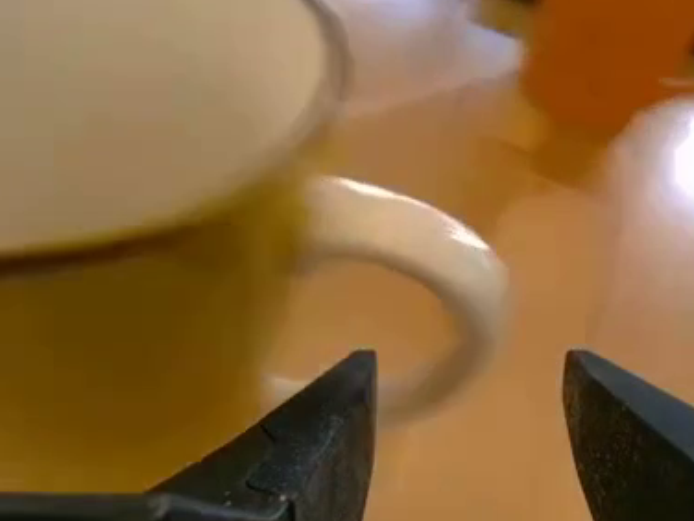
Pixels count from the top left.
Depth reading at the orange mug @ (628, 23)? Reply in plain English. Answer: Close to 10.4 inches.
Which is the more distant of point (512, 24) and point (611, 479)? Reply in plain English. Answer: The more distant is point (512, 24).
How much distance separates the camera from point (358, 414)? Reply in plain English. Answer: Around 3.3 inches.
